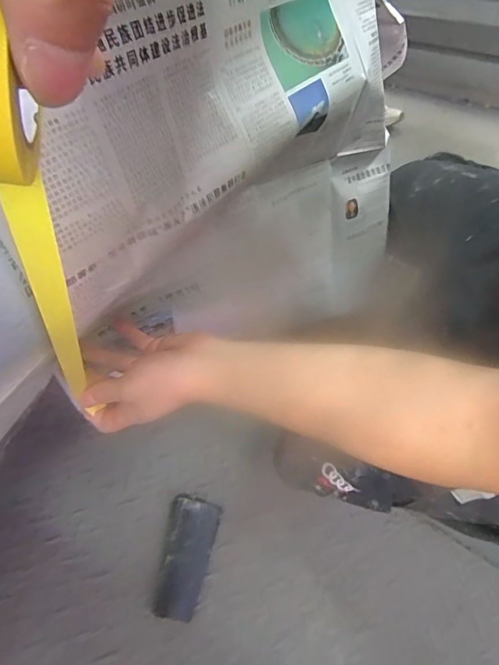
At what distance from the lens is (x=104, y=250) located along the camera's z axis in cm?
29.6

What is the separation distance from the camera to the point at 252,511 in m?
0.659

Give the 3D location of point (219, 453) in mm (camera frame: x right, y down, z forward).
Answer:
(-39, 188, 734)

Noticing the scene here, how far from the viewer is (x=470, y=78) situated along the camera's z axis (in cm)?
140.0

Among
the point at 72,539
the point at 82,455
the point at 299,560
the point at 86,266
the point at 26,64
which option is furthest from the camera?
the point at 82,455

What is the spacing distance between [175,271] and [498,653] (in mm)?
591

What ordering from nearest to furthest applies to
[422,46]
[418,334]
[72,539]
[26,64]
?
[26,64] → [418,334] → [72,539] → [422,46]

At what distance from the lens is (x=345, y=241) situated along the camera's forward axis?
0.619 metres

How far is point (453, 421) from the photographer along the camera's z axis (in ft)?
0.890

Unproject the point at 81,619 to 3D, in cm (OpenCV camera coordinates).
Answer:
(-19.8, 35.0, 61.6)

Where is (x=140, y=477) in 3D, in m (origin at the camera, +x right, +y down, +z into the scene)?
(-0.157, 0.215, 0.724)

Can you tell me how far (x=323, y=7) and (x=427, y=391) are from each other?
36.7 centimetres

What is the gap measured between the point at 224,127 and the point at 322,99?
0.397 ft

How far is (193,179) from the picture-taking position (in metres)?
0.324

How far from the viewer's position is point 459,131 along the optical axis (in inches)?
51.58

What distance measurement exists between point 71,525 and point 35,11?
2.333ft

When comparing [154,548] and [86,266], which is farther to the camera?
[154,548]

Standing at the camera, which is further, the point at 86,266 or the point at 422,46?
the point at 422,46

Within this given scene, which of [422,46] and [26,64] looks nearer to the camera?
[26,64]

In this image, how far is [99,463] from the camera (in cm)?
74.7

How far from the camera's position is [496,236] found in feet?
1.611

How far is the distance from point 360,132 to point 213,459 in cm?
53.6

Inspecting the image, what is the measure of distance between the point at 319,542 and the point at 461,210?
49.8 centimetres
